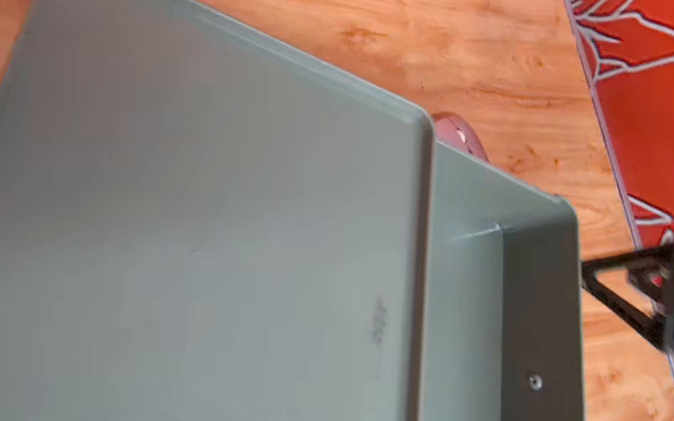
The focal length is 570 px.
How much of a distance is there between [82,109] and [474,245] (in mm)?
270

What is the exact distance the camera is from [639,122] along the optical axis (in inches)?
32.23

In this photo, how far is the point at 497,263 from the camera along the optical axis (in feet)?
1.322

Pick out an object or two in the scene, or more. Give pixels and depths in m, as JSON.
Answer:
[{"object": "grey-green drawer", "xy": [508, 309], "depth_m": 0.393}]

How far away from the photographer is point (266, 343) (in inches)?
9.08

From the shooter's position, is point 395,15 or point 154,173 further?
point 395,15

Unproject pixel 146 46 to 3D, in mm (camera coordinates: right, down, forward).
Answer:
(-82, -66, 228)

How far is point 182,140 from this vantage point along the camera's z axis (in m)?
0.229

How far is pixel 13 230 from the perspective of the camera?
7.25 inches

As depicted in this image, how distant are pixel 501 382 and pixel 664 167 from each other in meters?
0.544

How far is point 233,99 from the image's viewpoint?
0.809 ft

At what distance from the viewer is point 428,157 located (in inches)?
11.69

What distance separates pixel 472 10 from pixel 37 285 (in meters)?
0.634

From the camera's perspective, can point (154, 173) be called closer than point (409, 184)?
Yes

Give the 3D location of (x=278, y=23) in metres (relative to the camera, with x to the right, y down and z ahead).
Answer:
(-0.058, -0.170, 0.536)

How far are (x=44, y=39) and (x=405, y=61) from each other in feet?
1.528

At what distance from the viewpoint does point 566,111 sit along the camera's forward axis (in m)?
0.756

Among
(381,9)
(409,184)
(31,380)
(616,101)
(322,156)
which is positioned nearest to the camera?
(31,380)
